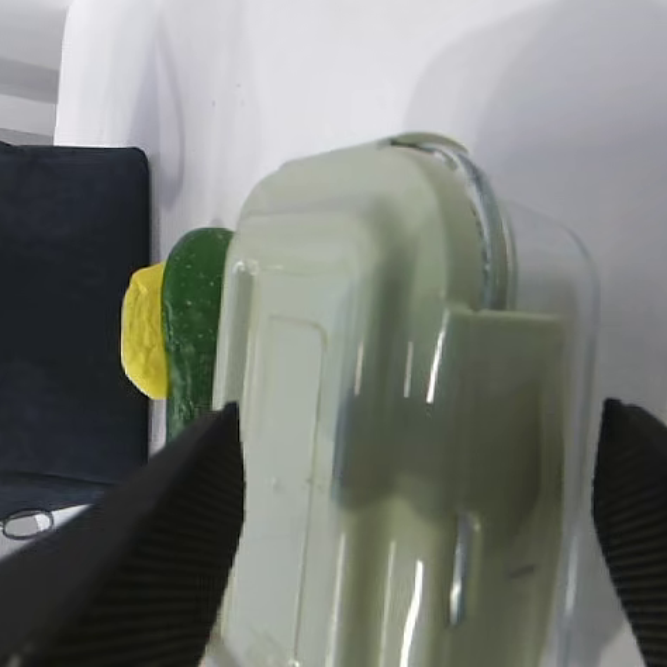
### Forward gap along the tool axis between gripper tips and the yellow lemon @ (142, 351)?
about 19.9 centimetres

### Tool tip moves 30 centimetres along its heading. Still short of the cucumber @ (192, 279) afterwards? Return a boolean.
false

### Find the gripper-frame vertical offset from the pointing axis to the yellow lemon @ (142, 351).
8.6 centimetres down

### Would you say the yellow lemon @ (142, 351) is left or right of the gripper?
left

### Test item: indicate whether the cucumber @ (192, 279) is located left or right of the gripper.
left

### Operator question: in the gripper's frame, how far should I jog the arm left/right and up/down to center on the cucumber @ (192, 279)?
8.8 centimetres left and 3.4 centimetres down

